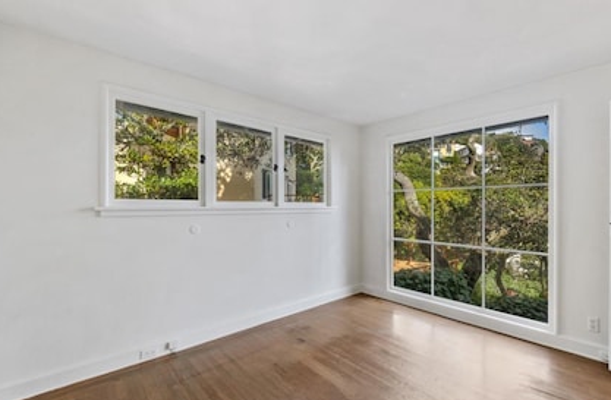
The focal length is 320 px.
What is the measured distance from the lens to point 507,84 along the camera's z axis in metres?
2.83

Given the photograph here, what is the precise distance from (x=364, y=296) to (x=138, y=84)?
3532 millimetres

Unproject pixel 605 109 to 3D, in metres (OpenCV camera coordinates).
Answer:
(2.50, -0.75, 2.27)

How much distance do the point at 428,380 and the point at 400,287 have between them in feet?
6.49

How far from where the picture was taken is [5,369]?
2.34 meters

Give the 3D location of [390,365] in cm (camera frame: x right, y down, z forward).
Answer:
(72, 136, 243)

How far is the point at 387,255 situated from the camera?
13.8 feet

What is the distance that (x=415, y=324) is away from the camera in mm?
3248

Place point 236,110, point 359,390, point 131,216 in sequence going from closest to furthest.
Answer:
1. point 359,390
2. point 131,216
3. point 236,110

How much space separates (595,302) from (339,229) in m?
2.89

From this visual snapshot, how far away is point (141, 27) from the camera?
7.75 feet

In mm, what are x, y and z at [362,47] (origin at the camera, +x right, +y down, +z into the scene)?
(463, -1136, 2380)

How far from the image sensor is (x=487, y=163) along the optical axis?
3161 mm

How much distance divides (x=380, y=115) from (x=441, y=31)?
6.60 ft

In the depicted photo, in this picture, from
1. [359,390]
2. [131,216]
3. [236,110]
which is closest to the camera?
[359,390]

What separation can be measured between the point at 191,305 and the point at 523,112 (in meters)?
3.66

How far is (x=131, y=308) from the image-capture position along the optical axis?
2.79 metres

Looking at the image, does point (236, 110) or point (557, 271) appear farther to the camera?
point (236, 110)

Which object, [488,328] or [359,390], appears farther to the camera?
[488,328]

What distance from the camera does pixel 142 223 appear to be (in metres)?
2.89

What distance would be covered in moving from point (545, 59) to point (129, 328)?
4.00 m

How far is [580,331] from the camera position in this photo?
91.7 inches
